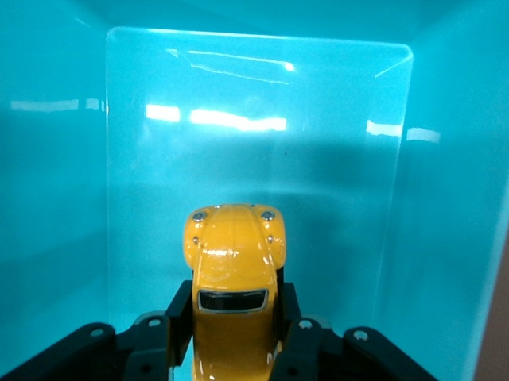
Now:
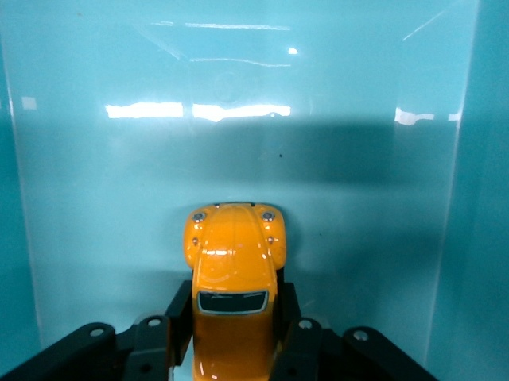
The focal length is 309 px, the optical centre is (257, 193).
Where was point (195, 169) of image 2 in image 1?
[227, 160]
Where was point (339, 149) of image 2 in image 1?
[323, 153]
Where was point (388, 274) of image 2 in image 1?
[352, 238]
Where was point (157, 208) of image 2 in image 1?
[198, 185]
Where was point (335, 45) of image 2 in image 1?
[324, 85]
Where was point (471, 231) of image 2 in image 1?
[404, 209]
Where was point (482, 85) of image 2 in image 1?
[413, 118]
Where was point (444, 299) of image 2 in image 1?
[387, 256]
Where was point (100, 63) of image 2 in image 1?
[168, 85]
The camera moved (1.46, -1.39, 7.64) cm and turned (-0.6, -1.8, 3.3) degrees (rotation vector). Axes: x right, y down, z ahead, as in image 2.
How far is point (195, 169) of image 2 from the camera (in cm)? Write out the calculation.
In image 1: (227, 160)
Lens distortion: small
With the camera's turn undone = (227, 160) rotated by (0.6, 1.8, -3.3) degrees = (235, 158)
Shift in x = 235 - 195 = 40 px
Pixels from centre = 235 - 257 = -22 px
Depth = (focal length * move right - pixels from centre * move ahead) / shift = (309 * 1.46 - (-22) * 7.64) / 40 = (451.14 - (-168.08)) / 40 = 619.22 / 40 = 15.5 cm
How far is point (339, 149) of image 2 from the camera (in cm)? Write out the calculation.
In image 1: (323, 153)
Lens distortion: small
With the camera's turn undone = (323, 153) rotated by (0.6, 1.8, -3.3) degrees = (331, 145)
Shift in x = 331 - 339 = -8 px, too small to triangulate
Depth ≈ 15.1 cm
